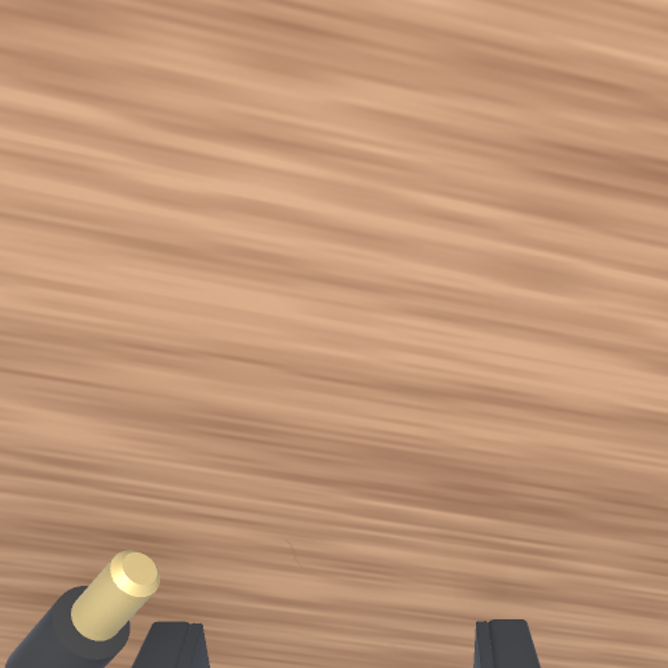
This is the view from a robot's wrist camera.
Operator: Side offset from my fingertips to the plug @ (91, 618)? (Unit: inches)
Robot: left: 1.4 in
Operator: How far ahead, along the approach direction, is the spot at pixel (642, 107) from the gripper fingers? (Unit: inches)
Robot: about 0.3 in
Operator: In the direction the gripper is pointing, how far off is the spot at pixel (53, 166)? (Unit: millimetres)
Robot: about 6 mm
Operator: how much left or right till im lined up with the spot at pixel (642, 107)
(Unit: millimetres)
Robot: right: 39 mm
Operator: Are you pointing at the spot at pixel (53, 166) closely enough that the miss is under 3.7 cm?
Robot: no
